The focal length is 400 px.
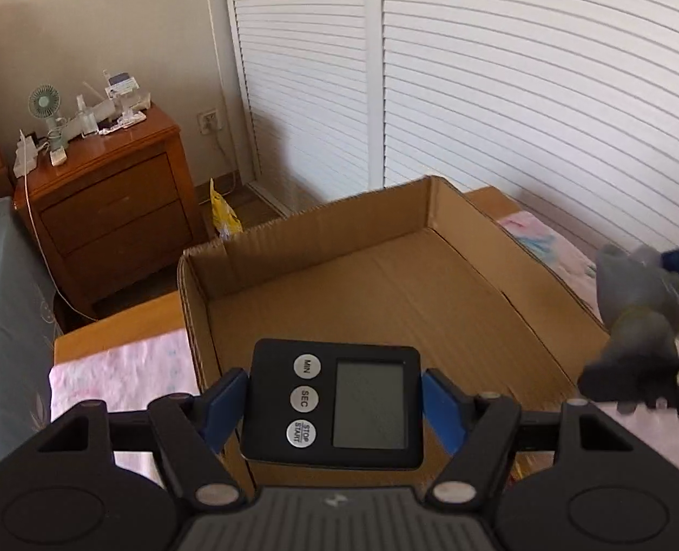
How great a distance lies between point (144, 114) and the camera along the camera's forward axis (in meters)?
0.981

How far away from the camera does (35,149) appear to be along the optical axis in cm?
84.1

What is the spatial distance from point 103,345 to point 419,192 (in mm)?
338

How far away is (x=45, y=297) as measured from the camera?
0.781 metres

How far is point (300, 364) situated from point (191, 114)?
54.81 inches

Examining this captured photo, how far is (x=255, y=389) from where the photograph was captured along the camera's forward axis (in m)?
0.139

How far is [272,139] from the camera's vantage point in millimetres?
1290

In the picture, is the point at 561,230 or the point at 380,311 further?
the point at 561,230

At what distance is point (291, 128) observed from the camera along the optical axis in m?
1.139

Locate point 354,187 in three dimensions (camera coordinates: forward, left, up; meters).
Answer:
(0.993, -0.037, 0.220)

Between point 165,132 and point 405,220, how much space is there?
77.2cm

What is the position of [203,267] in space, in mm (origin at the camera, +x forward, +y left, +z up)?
(327, 115, 7)

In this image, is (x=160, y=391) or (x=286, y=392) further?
(x=160, y=391)

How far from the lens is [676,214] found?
1.157 feet

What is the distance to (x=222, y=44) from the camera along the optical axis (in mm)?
1181

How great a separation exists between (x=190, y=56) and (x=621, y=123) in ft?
4.234

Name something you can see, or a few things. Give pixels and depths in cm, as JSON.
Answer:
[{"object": "black digital timer", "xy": [333, 402], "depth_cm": 13.7}, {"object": "open cardboard box", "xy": [411, 221], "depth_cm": 39.6}, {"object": "wooden nightstand", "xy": [108, 199], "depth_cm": 89.3}]

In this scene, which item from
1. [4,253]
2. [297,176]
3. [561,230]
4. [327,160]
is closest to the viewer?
[561,230]
